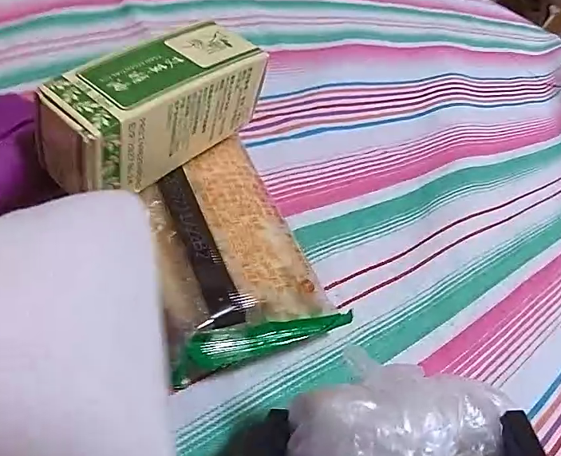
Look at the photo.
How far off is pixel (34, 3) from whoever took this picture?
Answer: 9.5 in.
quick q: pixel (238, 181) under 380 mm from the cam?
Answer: Yes.
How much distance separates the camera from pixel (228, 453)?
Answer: 4.7 in.
